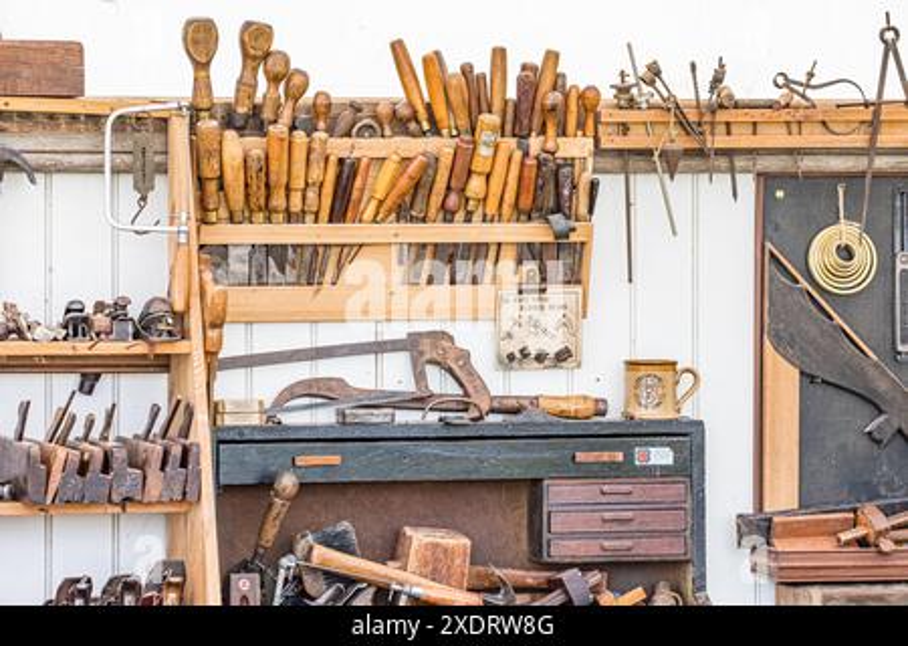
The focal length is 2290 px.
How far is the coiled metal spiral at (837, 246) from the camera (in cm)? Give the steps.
Edge pixels: (842, 183), (842, 295)
Physical span parallel to the image plane ~ 34.2 cm
Span in pixels = 295 - 183 = 112 px
Depth = focal length * physical span / span in pixels = 2290 * 34.2 / 112 = 699.3 cm
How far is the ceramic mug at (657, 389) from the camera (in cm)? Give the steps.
Edge pixels: (623, 384), (700, 384)
Physical span parallel to the image plane ~ 22.8 cm
Span in pixels = 700 - 623 = 77 px
Depth = focal length * physical span / span in pixels = 2290 * 22.8 / 77 = 678.1 cm
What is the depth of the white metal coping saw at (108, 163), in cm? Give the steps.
Edge pixels: (143, 104), (146, 234)
Physical span parallel to the image plane ~ 35.7 cm
Span in pixels = sqrt((146 - 143)**2 + (234 - 104)**2) = 130 px
Depth = focal length * physical span / span in pixels = 2290 * 35.7 / 130 = 628.9 cm
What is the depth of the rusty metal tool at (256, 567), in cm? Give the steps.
Edge pixels: (280, 471), (246, 605)
Physical span parallel to the image plane ~ 39.1 cm
Span in pixels = sqrt((280 - 246)**2 + (605 - 471)**2) = 138 px
Depth = focal length * physical span / span in pixels = 2290 * 39.1 / 138 = 648.8 cm
